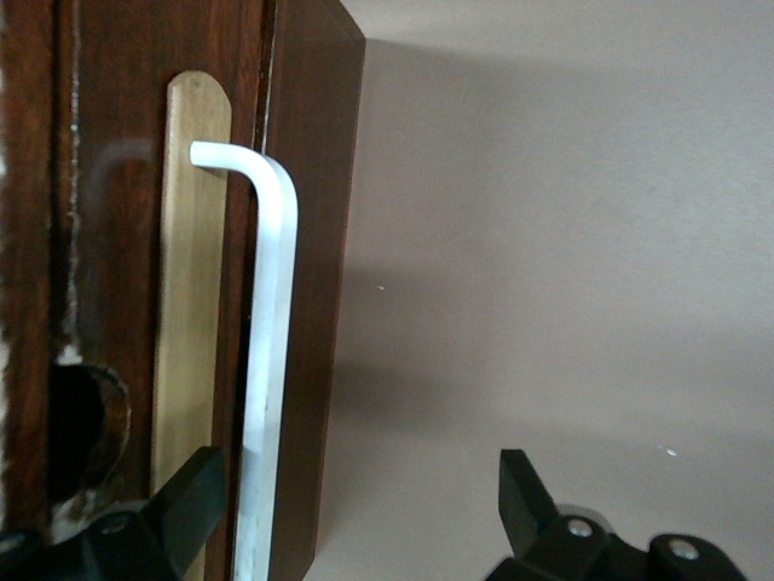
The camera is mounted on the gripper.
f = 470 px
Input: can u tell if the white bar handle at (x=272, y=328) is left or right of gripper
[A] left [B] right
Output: A
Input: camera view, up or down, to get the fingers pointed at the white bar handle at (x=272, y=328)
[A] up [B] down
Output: A
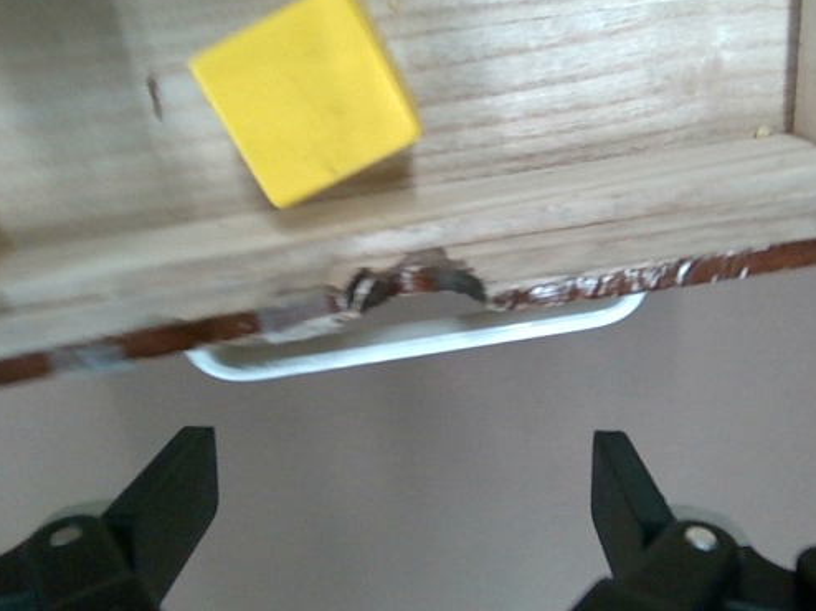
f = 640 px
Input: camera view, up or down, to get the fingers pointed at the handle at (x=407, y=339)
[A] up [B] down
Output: A
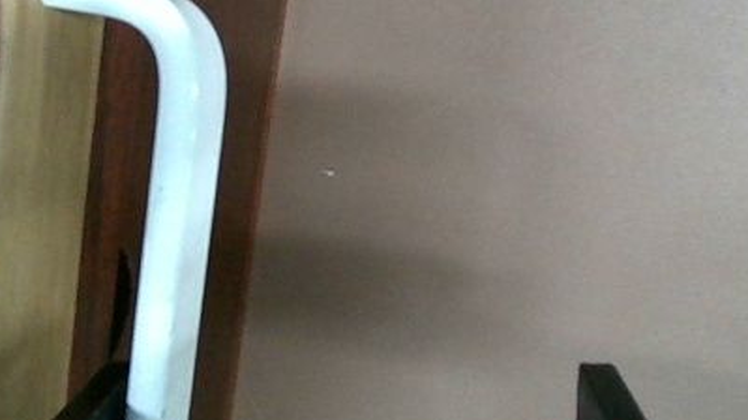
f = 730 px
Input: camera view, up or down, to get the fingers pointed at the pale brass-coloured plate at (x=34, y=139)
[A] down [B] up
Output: B
